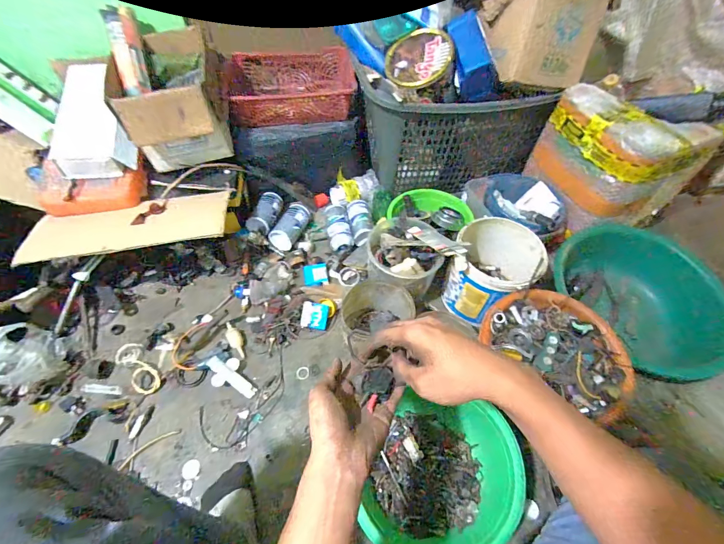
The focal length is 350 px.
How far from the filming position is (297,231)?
923 millimetres

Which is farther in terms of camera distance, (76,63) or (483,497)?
(76,63)

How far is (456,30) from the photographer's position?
0.753 m

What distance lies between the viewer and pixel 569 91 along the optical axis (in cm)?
76.6

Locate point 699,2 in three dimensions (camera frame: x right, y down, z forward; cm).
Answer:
(81.1, -64.7, 83.5)

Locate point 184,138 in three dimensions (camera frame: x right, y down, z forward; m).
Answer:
(-0.412, -0.308, 0.805)

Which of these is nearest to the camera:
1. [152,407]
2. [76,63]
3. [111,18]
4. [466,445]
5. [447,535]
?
[447,535]

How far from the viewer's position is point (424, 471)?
0.611 metres

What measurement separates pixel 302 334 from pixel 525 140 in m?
0.734

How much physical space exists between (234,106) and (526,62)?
2.200 feet

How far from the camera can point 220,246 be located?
89.8 cm

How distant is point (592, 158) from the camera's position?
0.744 meters

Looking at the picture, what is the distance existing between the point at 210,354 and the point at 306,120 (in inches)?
25.05

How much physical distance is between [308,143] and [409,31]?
0.366 meters

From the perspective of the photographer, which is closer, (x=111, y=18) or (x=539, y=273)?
(x=539, y=273)

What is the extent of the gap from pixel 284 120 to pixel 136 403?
2.438 ft

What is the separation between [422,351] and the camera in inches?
13.43

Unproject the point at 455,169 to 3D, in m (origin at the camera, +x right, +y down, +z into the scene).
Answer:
(0.257, -0.282, 0.957)

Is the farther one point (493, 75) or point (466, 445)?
point (493, 75)

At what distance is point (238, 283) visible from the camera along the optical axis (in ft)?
2.822

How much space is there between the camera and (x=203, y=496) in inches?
24.49

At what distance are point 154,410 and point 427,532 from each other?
0.568m

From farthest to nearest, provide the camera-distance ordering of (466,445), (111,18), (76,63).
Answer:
(76,63), (111,18), (466,445)
